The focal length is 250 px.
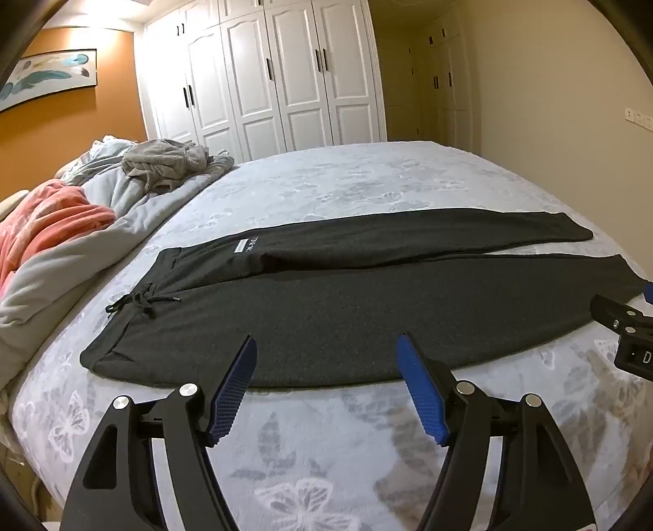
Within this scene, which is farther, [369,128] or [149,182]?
[369,128]

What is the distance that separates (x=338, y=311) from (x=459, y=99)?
140.65 inches

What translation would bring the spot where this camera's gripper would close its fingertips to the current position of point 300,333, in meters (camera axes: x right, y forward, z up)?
(-0.028, 0.121, -0.025)

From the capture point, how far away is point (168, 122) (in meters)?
1.807

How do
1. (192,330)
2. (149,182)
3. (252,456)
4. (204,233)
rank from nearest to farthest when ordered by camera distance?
(252,456), (192,330), (204,233), (149,182)

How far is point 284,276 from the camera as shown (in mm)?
334

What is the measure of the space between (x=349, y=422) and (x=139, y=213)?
931 millimetres

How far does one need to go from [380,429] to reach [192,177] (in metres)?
1.338

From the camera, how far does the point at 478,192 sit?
1.795 feet

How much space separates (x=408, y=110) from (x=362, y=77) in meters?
2.412

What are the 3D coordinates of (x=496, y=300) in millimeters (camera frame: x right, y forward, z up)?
(196, 247, -32)

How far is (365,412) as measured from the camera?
0.591 ft

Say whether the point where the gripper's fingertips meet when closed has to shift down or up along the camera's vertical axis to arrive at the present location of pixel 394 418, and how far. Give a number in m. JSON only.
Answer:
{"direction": "down", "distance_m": 0.079}

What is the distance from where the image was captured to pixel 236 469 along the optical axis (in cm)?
14.4

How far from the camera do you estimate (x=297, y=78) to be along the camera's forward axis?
5.493ft

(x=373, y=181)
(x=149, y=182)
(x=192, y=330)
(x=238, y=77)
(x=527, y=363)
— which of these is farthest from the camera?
(x=238, y=77)

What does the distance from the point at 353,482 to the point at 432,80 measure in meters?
4.514

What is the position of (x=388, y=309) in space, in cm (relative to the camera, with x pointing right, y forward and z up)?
(6.5, 26.5, -3.9)

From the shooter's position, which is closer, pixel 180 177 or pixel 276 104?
pixel 180 177

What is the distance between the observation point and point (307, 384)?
7.99 inches

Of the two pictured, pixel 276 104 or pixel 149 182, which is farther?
pixel 276 104

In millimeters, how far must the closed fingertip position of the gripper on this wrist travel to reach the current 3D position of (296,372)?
102

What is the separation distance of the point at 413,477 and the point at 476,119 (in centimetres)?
333.3

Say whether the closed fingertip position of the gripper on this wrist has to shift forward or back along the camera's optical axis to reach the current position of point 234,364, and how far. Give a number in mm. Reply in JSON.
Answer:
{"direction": "back", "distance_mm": 46}

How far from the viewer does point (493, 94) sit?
5.598 ft

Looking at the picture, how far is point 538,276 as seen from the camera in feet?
0.860

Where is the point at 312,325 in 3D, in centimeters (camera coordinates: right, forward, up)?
(-1.6, 25.9, -5.4)
